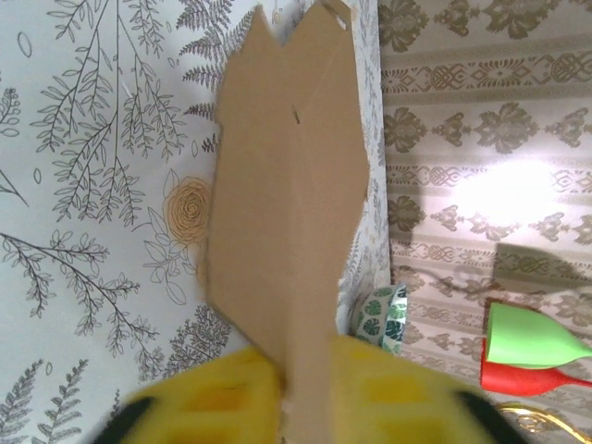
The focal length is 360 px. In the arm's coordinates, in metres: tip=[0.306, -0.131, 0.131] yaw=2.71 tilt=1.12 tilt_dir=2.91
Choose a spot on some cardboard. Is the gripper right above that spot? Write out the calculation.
Cardboard: pixel (290, 185)
Going straight down, the gripper lands at: (47, 276)
Error right in the picture ≈ 0.168 m
Error up in the picture ≈ 0.011 m
Picture right, in the arm's axes = (cos(yaw), sin(yaw)) = (cos(2.71), sin(2.71)) = (-0.908, 0.418)
Picture up, in the arm's axes = (-sin(yaw), cos(yaw)) = (-0.418, -0.908)
Move = error right · picture right + error up · picture up = 0.168 · (-0.908, 0.418) + 0.011 · (-0.418, -0.908) = (-0.157, 0.060) m
Goal = tip + move = (0.306, -0.131) + (-0.157, 0.060) = (0.149, -0.071) m
Distance to move = √((-0.157)² + 0.060²) = 0.168 m
Lined up (within 0.02 m)? 0.168 ≥ 0.02, so no
